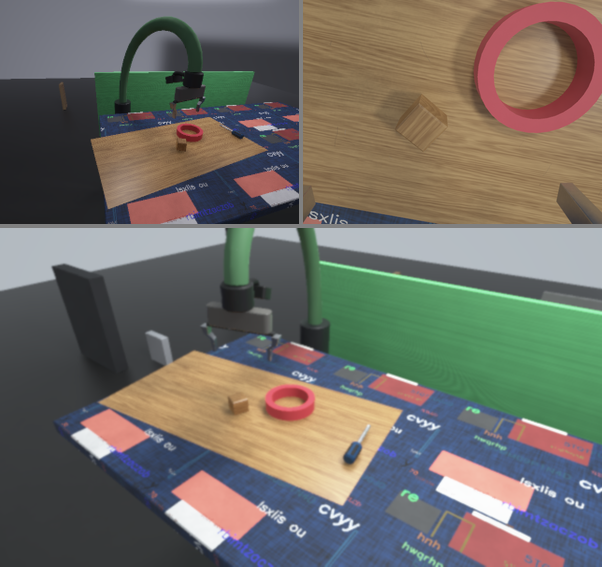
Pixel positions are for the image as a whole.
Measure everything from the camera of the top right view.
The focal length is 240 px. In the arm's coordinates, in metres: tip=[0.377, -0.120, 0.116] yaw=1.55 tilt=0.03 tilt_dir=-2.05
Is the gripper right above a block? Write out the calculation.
Block: at (422, 123)
Where the gripper would land: (438, 106)
Offset right in the image ≈ -0.013 m
Offset up in the image ≈ -0.003 m
Image right, in the arm's axes = (cos(yaw), sin(yaw)) = (cos(1.55), sin(1.55)) = (0.021, 1.000)
Image up, in the arm's axes = (-sin(yaw), cos(yaw)) = (-1.000, 0.021)
Move = offset right × image right + offset up × image up = -0.013 × (0.021, 1.000) + (-0.003) × (-1.000, 0.021) = (0.003, -0.013) m
Goal = tip + move = (0.377, -0.120) + (0.003, -0.013) = (0.380, -0.133) m
Length of the move = √(0.003² + (-0.013)²) = 0.013 m
Lined up (within 0.02 m)? 0.013 < 0.02, so yes
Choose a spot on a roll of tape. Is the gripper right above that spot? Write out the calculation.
Roll of tape: at (583, 80)
Where the gripper would land: (438, 106)
Offset right in the image ≈ 0.118 m
Offset up in the image ≈ 0.026 m
Image right, in the arm's axes = (cos(yaw), sin(yaw)) = (cos(1.55), sin(1.55)) = (0.021, 1.000)
Image up, in the arm's axes = (-sin(yaw), cos(yaw)) = (-1.000, 0.021)
Move = offset right × image right + offset up × image up = 0.118 × (0.021, 1.000) + 0.026 × (-1.000, 0.021) = (-0.024, 0.119) m
Goal = tip + move = (0.377, -0.120) + (-0.024, 0.119) = (0.353, -0.001) m
Length of the move = √((-0.024)² + 0.119²) = 0.121 m
Lined up (within 0.02 m)? 0.121 ≥ 0.02, so no
